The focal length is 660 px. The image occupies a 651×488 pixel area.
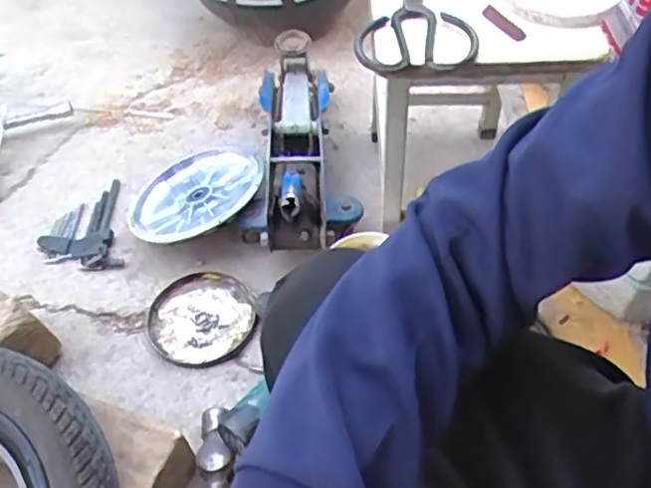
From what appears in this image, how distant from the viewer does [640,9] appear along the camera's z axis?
2.540 ft

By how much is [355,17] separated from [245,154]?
0.506m

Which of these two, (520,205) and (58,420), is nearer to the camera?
(520,205)

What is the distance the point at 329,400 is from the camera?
320 mm

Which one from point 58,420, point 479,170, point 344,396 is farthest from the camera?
point 58,420

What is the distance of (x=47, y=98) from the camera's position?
123.7 centimetres

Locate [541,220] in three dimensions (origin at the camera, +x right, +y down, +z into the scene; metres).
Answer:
(0.105, -0.011, 0.323)

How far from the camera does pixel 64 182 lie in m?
1.052

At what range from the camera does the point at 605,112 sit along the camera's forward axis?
300mm

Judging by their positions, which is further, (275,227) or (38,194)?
(38,194)

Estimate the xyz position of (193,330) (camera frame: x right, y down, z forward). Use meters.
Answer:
(-0.177, 0.116, 0.893)

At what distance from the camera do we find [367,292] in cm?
35.2

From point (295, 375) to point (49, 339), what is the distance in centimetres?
59.1

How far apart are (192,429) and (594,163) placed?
647 mm

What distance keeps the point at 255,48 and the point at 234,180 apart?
444 millimetres

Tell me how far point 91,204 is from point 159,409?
384mm

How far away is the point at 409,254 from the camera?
1.172ft

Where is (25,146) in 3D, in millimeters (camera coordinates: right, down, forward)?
(-507, -164, 1121)

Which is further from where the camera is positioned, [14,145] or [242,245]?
[14,145]

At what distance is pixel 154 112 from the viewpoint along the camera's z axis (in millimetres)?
1220

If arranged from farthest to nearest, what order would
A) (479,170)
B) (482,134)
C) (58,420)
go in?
(482,134) → (58,420) → (479,170)

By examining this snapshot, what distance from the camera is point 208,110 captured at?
1217 millimetres

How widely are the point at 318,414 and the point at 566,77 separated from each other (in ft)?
1.710
